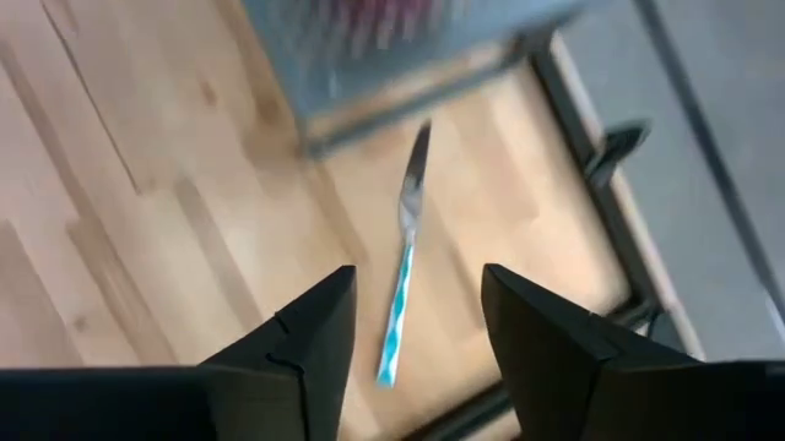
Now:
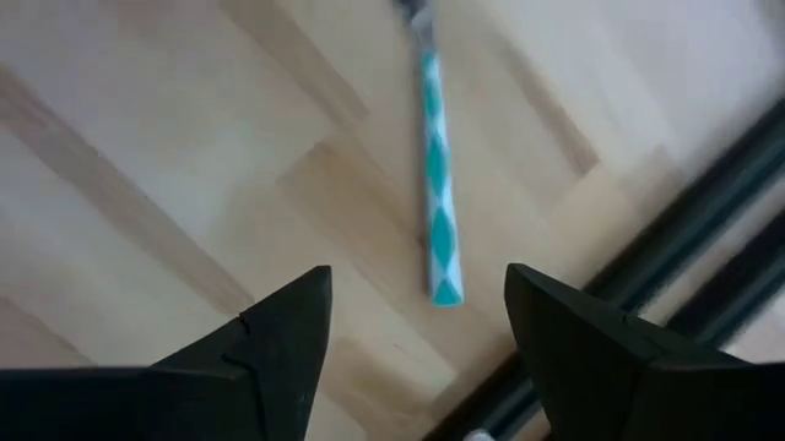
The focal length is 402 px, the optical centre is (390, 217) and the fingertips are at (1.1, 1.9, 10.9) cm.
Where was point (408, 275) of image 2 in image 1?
[367, 361]
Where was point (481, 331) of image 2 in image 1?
[401, 406]
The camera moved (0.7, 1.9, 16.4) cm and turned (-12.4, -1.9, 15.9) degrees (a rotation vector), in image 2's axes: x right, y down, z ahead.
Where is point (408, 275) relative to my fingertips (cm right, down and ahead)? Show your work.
Same point in image 1: (367, 361)
Lens distortion: small
Without the rotation = (367, 361) rotated by (12.4, 1.9, -15.9) degrees = (408, 269)
Parallax in y = 269 - 275 = -6 px, too small to triangulate
Estimated depth ≈ 20.2 cm
Right of the camera = (x - centre x) * depth / focal length = (408 - 390) * 20.2 / 402 = 0.9 cm
Down from the camera = (y - centre y) * depth / focal length = (275 - 217) * 20.2 / 402 = 2.9 cm
From the fingertips = (right, down, depth) - fingertips = (0.9, 2.9, 20.2) - (1.1, 1.9, 10.9) = (-0.2, 1.0, 9.3) cm
Between the fingers? no
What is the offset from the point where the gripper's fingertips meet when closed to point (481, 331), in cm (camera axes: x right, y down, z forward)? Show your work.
Same point in image 1: (401, 406)
Lens distortion: small
Without the rotation = (401, 406) rotated by (12.4, 1.9, -15.9) degrees = (449, 299)
Parallax in x = 449 - 481 = -32 px
Pixels from centre = 449 - 390 = 59 px
Depth = (focal length * move right - pixels from centre * move ahead) / parallax = (402 * 0.7 - 59 * 16.4) / (-32) = (281.4 - 967.6) / (-32) = -686.2 / (-32) = 21.4 cm
Right of the camera = (x - centre x) * depth / focal length = (481 - 390) * 21.4 / 402 = 4.8 cm
Down from the camera = (y - centre y) * depth / focal length = (331 - 217) * 21.4 / 402 = 6.1 cm
From the fingertips = (right, down, depth) - fingertips = (4.8, 6.1, 21.4) - (1.1, 1.9, 10.9) = (3.7, 4.2, 10.5) cm
Between the fingers? no
